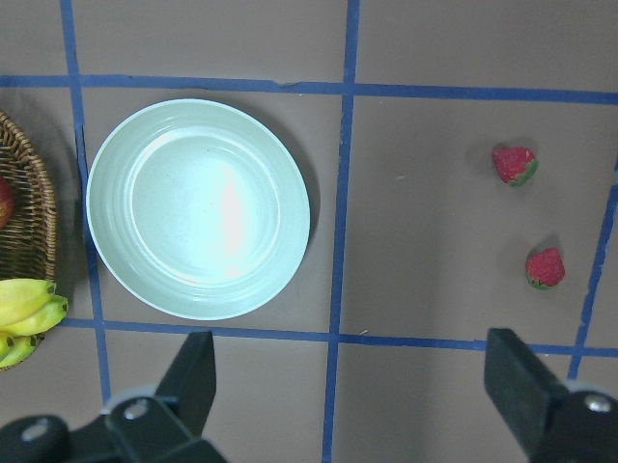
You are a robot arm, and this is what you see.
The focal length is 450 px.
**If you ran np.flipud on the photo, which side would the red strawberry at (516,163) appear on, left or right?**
right

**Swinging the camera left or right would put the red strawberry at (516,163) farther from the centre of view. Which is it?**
left

